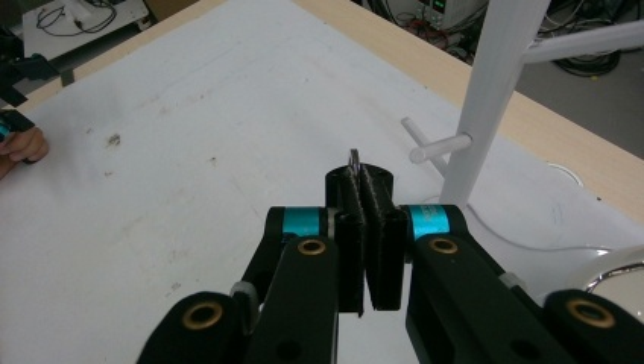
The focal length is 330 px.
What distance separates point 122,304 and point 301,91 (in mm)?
299

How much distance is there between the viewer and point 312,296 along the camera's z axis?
57mm

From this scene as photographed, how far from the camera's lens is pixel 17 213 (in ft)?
1.28

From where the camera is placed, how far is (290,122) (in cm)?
39.0

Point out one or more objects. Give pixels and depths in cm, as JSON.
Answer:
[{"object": "post", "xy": [497, 91], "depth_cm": 14.2}, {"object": "short peg", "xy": [439, 144], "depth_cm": 15.6}]

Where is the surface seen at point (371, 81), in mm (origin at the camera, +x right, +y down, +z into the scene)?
(61, -122, 401)

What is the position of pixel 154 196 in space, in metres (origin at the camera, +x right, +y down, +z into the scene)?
(-0.187, 0.017, 0.368)

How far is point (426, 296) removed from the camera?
6.8 centimetres

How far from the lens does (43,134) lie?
46.0cm

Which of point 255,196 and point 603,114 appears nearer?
point 255,196

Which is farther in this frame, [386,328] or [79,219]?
[79,219]

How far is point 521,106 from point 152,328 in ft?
1.40

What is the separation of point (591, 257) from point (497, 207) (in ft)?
0.24

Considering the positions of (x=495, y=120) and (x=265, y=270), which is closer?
(x=265, y=270)

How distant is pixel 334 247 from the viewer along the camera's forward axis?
0.07 metres

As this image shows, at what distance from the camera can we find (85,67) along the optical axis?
1.785ft

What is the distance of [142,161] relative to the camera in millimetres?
399

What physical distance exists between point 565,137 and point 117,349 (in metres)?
0.46
